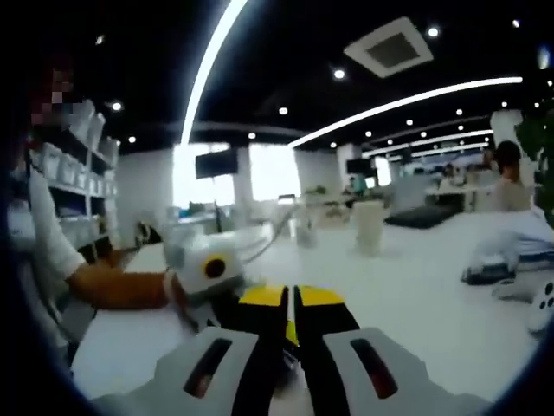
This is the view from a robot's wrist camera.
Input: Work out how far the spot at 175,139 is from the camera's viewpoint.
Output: approx. 3.8m
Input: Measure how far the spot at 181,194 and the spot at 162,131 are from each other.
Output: approx. 1.6m
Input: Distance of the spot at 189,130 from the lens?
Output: approx. 3.5m
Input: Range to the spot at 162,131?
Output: approx. 3.3m
